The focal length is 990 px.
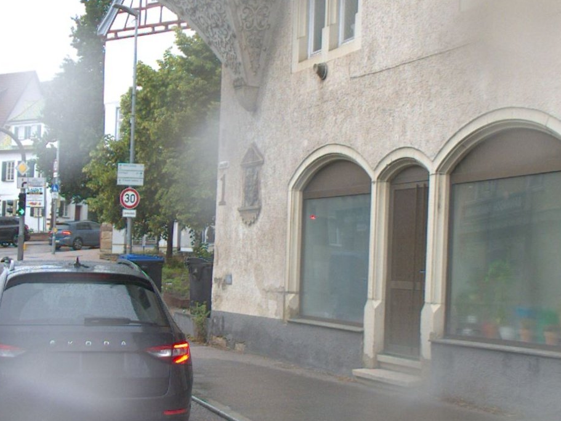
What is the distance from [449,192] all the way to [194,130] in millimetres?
16903

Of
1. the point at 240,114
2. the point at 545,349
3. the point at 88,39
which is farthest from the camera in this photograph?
the point at 88,39

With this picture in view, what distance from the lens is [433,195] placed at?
11.3 m

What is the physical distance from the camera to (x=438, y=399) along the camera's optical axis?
10.6 m

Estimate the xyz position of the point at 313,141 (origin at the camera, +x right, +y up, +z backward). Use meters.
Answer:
(0.46, 0.91, -13.97)

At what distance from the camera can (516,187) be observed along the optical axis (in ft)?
34.8

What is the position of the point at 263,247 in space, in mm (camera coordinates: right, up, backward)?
(-267, -544, -15277)

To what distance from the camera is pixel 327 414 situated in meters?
9.61

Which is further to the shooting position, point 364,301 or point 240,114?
point 240,114

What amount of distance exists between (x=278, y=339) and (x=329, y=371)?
5.56 feet

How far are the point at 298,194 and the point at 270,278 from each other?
4.53ft

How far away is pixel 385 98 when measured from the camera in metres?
12.3

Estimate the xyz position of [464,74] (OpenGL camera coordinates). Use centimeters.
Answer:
(198, 138, -1087)

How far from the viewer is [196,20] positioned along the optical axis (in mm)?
15769

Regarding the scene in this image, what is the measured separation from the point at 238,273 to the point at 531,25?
7410 mm

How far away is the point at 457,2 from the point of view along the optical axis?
11.1 metres

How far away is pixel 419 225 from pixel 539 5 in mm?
2936

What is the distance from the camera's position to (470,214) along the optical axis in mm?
11182

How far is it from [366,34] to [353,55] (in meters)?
0.38

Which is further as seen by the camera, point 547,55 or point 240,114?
point 240,114

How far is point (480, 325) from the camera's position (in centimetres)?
1079

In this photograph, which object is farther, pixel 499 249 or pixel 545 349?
pixel 499 249

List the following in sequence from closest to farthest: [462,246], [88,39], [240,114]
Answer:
[462,246], [240,114], [88,39]
